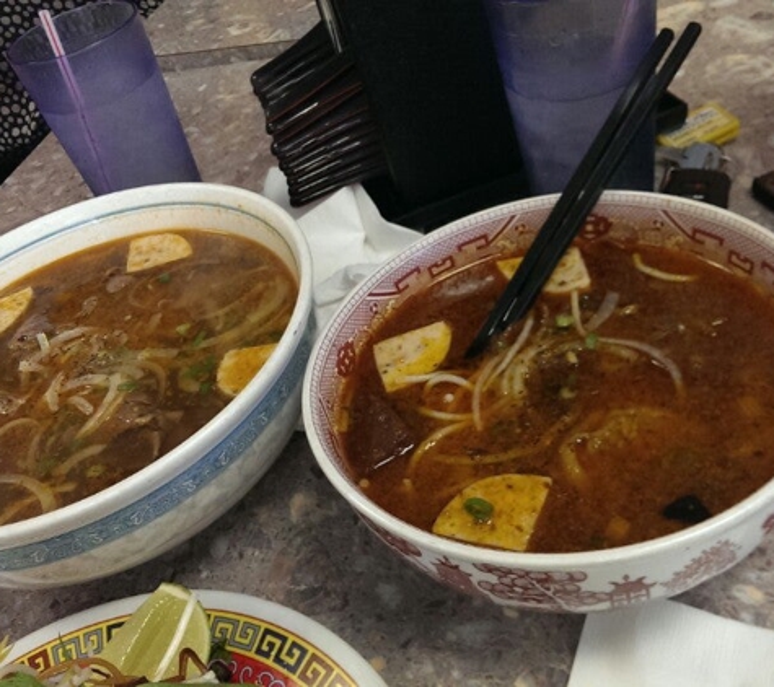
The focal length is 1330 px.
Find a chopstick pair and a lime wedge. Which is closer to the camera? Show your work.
Chopstick pair: at (587, 181), depth ≈ 55.6 cm
Lime wedge: at (160, 635), depth ≈ 49.3 cm
Compare the depths: 49.3 < 55.6
Closer to the camera: lime wedge
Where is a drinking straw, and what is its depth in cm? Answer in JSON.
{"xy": [72, 87], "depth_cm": 71.7}
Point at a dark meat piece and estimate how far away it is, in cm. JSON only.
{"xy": [385, 437], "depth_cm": 53.0}
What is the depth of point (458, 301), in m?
0.587
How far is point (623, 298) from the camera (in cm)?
56.3
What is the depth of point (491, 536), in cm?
48.6
